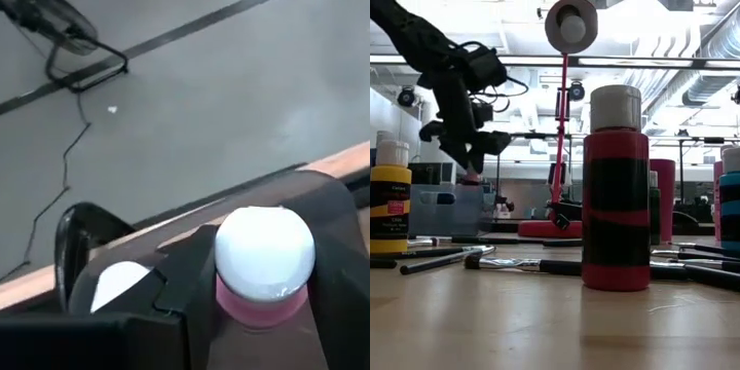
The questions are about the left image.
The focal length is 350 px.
**Question:** Can you tell how far point (x=267, y=105) is from the camera, in centimeters?
**Answer:** 130 cm

**Question:** Order point (x=65, y=123) and the pink paint bottle at pixel (x=264, y=274) by distance to the camera: which is closest?
**Answer:** the pink paint bottle at pixel (x=264, y=274)

**Question:** Please report the distance between the lens and point (x=51, y=145). Use centimeters.
**Answer:** 158 cm

